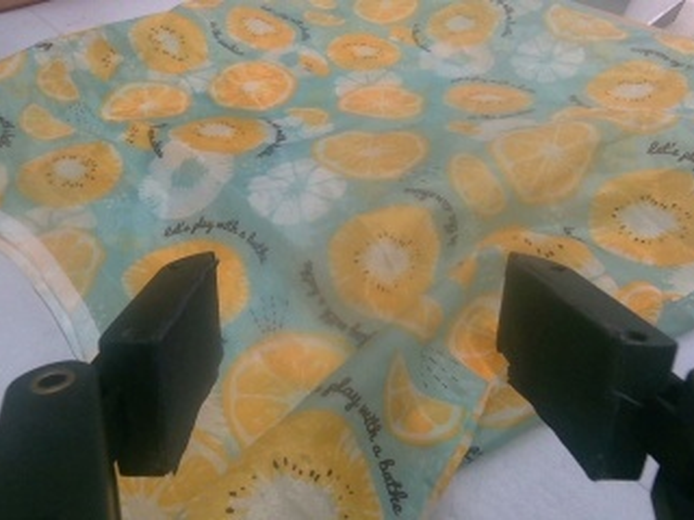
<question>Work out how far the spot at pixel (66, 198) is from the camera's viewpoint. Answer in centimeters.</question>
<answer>20.5</answer>
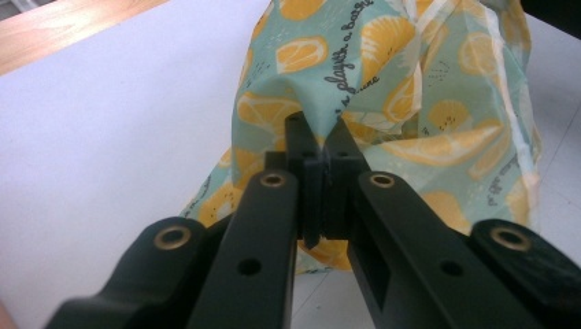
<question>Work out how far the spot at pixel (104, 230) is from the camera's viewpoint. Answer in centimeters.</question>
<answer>19.4</answer>
